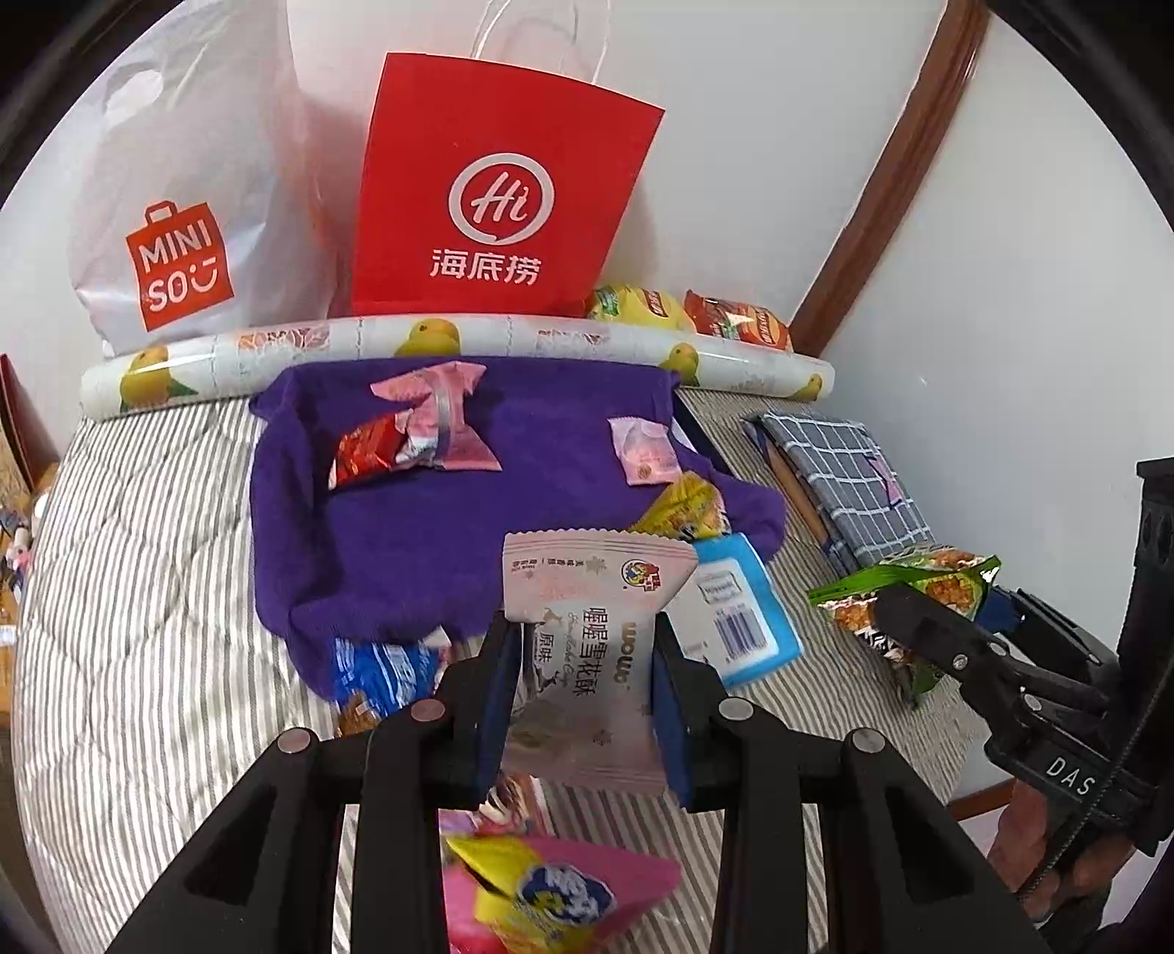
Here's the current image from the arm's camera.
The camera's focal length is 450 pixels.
The distance between the lens and the purple cloth at (441, 507) is 28.5 centimetres.
Between the pale pink snack packet at (588, 632) and the small pink packet at (643, 452), the object deeper in the scene is the small pink packet.
The scene depth at the rolled mat at (456, 346) is 33.1 centimetres.
Relative to the camera, the red paper bag at (500, 191) sits at a depth of 28.6 centimetres.
The small pink packet at (643, 452) is roughly 4.5 centimetres across.
